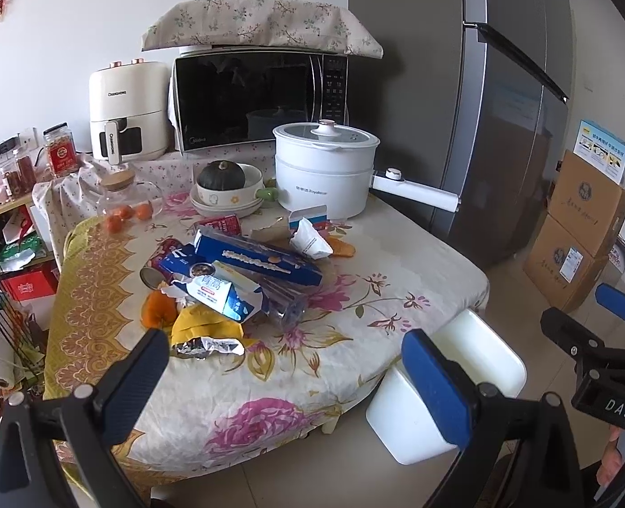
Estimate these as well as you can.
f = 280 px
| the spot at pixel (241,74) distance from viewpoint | 54.1cm |
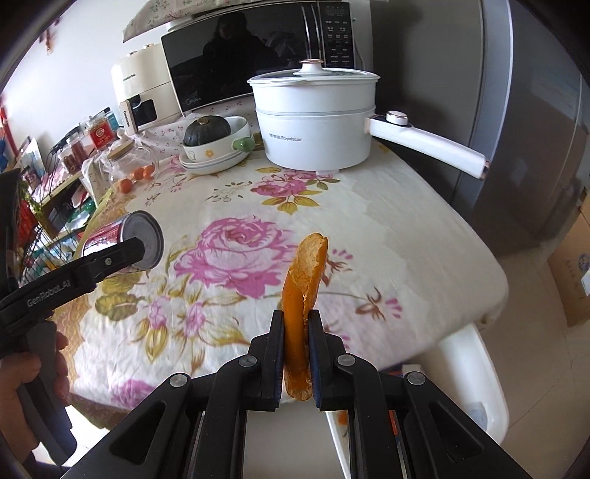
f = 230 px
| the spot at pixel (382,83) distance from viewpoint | 57.6cm |
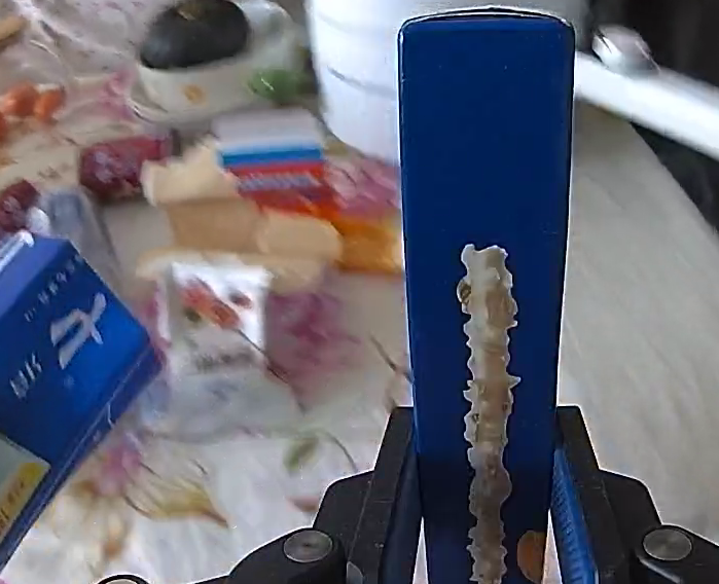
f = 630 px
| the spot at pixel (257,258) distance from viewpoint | 37.8cm |
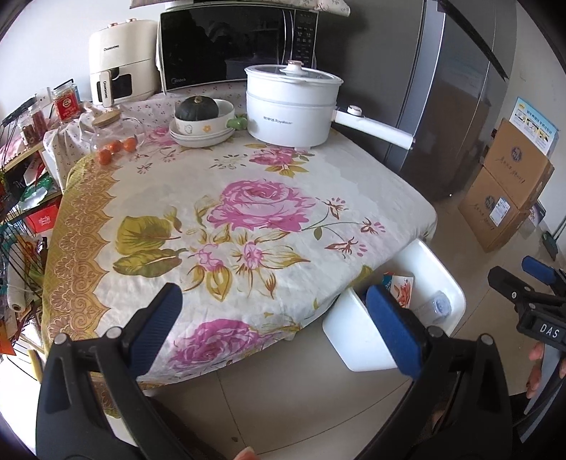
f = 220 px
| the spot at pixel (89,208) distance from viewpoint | 31.5cm |
